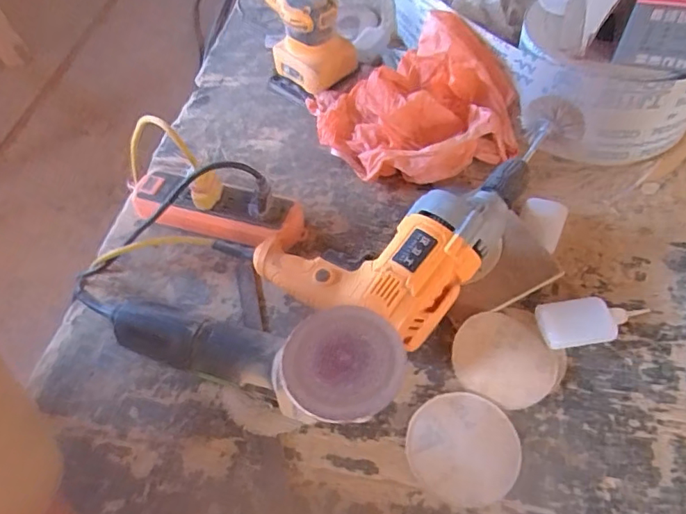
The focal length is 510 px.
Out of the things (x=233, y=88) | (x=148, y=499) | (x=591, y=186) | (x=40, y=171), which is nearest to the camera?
(x=148, y=499)

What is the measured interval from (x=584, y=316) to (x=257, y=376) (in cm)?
31.2

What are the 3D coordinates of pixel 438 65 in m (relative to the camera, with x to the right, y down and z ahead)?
(0.116, -0.233, 0.623)

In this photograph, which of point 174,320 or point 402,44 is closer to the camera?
point 174,320

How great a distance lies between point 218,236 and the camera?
581mm

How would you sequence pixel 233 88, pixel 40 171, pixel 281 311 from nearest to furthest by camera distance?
1. pixel 281 311
2. pixel 233 88
3. pixel 40 171

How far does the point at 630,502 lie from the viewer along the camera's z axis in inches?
16.11

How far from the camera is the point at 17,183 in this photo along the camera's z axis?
174.4 centimetres

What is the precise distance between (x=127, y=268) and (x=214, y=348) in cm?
19.4

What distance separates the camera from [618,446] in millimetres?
435

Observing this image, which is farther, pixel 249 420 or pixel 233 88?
pixel 233 88

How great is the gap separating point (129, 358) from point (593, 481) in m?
0.440

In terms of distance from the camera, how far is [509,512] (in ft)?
1.348

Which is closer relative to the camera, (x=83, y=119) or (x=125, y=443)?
(x=125, y=443)

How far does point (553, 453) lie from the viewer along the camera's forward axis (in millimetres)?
436

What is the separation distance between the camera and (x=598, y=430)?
444 mm

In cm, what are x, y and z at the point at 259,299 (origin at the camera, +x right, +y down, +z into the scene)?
(-8.9, 4.5, 54.9)

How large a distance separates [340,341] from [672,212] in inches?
16.53

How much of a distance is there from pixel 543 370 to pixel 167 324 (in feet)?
1.131

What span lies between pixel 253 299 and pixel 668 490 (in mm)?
409

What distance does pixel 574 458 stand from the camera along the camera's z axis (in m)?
0.432

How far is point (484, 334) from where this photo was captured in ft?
1.611

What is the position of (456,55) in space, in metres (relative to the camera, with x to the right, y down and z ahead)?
(0.131, -0.231, 0.589)
